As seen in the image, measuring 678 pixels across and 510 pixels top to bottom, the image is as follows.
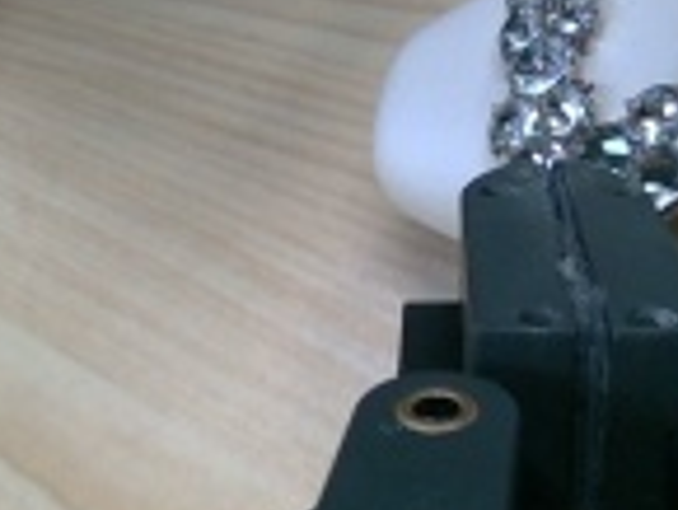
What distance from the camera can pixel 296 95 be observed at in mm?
181

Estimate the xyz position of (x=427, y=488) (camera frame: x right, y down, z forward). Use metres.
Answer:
(0.005, 0.014, 0.060)

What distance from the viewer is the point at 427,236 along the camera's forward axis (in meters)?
0.156

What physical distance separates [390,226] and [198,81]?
0.184ft

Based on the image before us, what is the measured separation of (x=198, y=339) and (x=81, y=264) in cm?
3.2

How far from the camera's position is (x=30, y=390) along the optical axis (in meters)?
0.176

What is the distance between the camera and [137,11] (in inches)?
8.34

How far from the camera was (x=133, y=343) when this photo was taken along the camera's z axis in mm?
172

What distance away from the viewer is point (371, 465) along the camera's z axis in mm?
63

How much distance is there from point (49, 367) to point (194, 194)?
0.037m

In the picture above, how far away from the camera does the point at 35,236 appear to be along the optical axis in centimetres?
19.4

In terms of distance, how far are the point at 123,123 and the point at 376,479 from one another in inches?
5.81

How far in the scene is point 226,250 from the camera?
17.2 centimetres

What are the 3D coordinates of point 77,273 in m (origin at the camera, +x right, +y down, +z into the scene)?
(-0.045, 0.003, 0.184)

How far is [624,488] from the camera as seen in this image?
72 millimetres

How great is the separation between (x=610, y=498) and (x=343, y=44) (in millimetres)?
124

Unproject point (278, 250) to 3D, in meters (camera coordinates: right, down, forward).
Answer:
(-0.009, -0.001, 0.167)
